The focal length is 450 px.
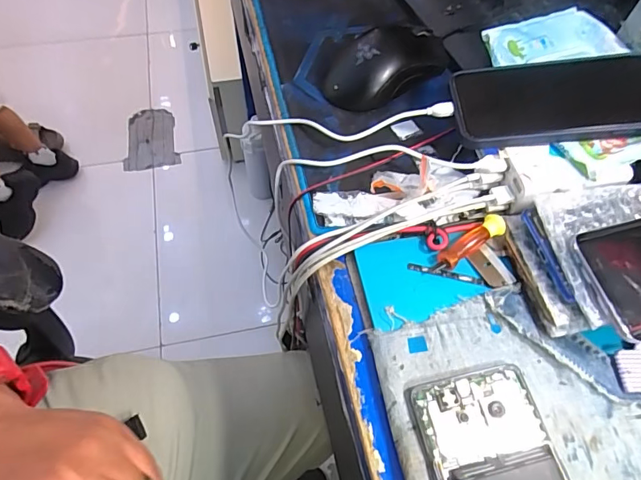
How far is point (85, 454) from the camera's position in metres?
0.20

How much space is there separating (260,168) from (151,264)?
44.1 centimetres

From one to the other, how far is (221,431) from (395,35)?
0.44 m

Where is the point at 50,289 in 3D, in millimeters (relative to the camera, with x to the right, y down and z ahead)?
(-266, 49, 448)

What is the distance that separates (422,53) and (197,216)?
1.20m

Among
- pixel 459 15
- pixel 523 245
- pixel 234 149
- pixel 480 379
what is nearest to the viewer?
pixel 480 379

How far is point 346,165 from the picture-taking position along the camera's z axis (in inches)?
14.74

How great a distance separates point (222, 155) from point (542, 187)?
1196 mm

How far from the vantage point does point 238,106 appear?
123.0 cm

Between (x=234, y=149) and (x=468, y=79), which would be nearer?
(x=468, y=79)

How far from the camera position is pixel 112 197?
1.40 m

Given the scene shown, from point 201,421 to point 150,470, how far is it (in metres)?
0.27

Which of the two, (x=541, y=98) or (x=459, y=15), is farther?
(x=459, y=15)

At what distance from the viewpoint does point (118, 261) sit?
54.12 inches

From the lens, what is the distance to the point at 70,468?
195 mm

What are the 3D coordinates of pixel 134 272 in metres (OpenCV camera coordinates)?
(-0.563, 0.097, 1.371)

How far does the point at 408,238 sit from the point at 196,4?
5.642 feet

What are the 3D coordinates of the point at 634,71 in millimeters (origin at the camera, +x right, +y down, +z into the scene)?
(246, -132, 357)

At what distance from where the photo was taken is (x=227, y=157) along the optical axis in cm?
140.7

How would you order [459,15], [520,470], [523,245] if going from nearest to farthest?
[520,470]
[523,245]
[459,15]

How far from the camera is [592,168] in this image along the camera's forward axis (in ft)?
1.07

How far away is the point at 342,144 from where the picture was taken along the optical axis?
381 mm

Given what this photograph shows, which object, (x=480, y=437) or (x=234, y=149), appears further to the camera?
(x=234, y=149)
